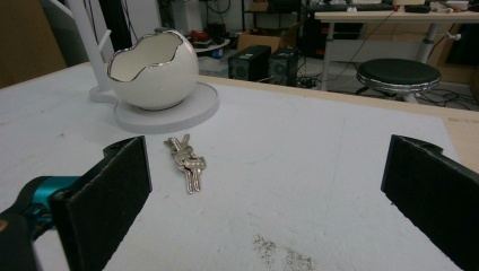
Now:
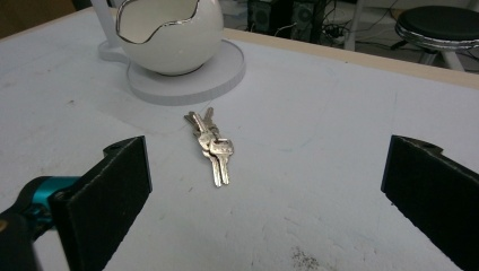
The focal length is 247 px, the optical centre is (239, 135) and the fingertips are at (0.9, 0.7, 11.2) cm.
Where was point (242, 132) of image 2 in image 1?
[214, 151]
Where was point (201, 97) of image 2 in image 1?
[179, 126]
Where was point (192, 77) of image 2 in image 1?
[172, 111]
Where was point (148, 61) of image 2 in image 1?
[134, 97]
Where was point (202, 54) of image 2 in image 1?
[181, 92]
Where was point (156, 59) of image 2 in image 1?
[140, 95]
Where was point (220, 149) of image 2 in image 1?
[194, 164]
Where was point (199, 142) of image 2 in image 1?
[175, 160]
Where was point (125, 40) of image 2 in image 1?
[115, 79]
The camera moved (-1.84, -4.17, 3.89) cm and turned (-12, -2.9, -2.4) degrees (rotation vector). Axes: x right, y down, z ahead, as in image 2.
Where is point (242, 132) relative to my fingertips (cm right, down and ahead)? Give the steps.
In image 1: (214, 151)
Lens distortion: small
Corrected for the turn = (214, 151) rotated by (12, 2.9, 2.4) degrees = (227, 98)
Disparity in y = 98 - 132 = -34 px
Pixels from centre = 98 - 135 = -37 px
Depth = (focal length * move down - pixels from centre * move ahead) / disparity = (247 * (-4.17) - (-37) * 3.89) / (-34) = (-1029.99 - (-143.93)) / (-34) = -886.06 / (-34) = 26.1 cm
Right of the camera = (x - centre x) * depth / focal length = (242 - 239) * 26.1 / 247 = 0.3 cm
Down from the camera = (y - centre y) * depth / focal length = (132 - 135) * 26.1 / 247 = -0.3 cm
From the fingertips = (right, down, depth) - fingertips = (0.3, -0.3, 26.1) - (0.9, 0.7, 11.2) = (-0.6, -1.0, 14.9) cm
If I closed now, would that point be between the fingertips? no
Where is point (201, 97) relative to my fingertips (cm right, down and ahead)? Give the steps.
In image 1: (179, 126)
Lens distortion: small
Corrected for the turn = (179, 126) rotated by (12, 2.9, 2.4) degrees = (192, 71)
Disparity in y = 71 - 97 = -26 px
Pixels from centre = 71 - 135 = -64 px
Depth = (focal length * move down - pixels from centre * move ahead) / disparity = (247 * (-4.17) - (-64) * 3.89) / (-26) = (-1029.99 - (-248.96)) / (-26) = -781.03 / (-26) = 30.0 cm
Right of the camera = (x - centre x) * depth / focal length = (201 - 239) * 30.0 / 247 = -4.6 cm
Down from the camera = (y - centre y) * depth / focal length = (97 - 135) * 30.0 / 247 = -4.6 cm
From the fingertips = (right, down, depth) - fingertips = (-4.6, -4.6, 30.0) - (0.9, 0.7, 11.2) = (-5.5, -5.3, 18.8) cm
If I closed now, would that point be between the fingertips? no
